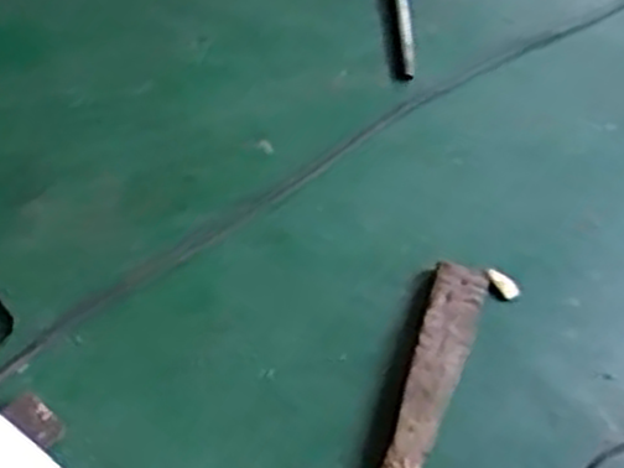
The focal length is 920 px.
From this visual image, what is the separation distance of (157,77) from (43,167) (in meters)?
0.281

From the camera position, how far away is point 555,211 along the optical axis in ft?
5.246

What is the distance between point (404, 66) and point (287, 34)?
223 mm

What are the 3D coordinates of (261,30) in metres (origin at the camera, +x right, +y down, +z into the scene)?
(-0.098, -0.388, 1.756)

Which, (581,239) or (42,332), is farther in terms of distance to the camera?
(581,239)

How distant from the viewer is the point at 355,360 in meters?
1.380

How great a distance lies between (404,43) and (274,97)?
27.6cm

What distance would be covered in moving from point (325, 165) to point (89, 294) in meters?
0.466

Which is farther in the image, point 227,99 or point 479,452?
point 227,99

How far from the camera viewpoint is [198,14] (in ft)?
5.739

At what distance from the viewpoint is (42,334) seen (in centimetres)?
122.8

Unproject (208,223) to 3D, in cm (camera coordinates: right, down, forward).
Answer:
(-16.3, -1.7, 143.4)

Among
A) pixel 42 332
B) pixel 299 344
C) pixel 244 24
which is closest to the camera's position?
pixel 42 332

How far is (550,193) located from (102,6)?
869mm

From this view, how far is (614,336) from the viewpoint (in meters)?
1.515

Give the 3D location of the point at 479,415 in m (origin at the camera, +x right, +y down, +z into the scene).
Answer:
(0.218, 0.245, 1.356)

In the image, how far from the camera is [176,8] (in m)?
1.782

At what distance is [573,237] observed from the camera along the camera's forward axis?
1588mm

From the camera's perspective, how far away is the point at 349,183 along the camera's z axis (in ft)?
5.125

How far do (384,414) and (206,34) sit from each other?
2.538 feet

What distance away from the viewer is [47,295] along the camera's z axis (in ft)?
4.214

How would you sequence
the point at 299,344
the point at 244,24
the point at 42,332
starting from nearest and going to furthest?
1. the point at 42,332
2. the point at 299,344
3. the point at 244,24

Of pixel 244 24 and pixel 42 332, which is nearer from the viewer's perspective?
pixel 42 332
